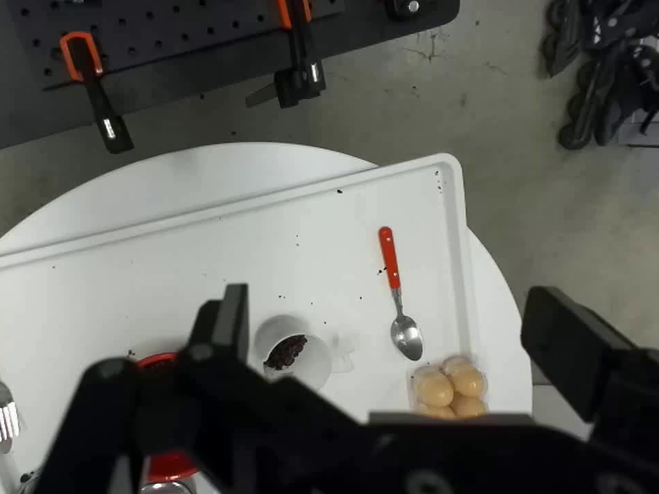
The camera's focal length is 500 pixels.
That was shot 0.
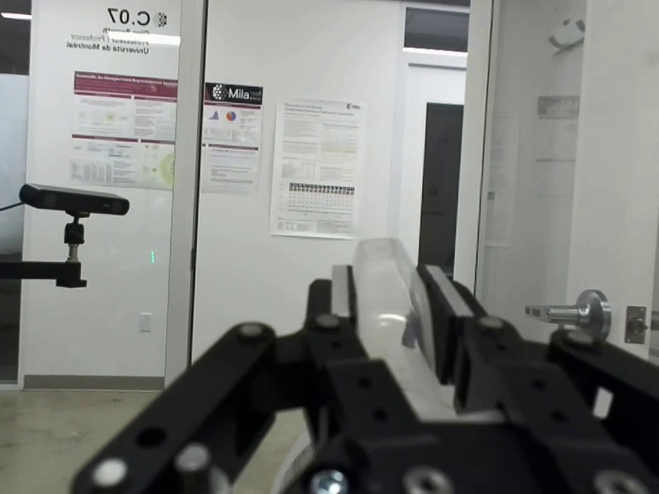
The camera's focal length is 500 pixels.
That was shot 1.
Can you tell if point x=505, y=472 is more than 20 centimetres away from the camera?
No

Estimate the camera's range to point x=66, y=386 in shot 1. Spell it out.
Two hundred eighty-three centimetres

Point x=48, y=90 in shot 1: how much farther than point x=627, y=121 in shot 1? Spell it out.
One hundred eighty-six centimetres

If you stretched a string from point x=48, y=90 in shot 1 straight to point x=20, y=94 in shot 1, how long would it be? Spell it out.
Sixteen centimetres

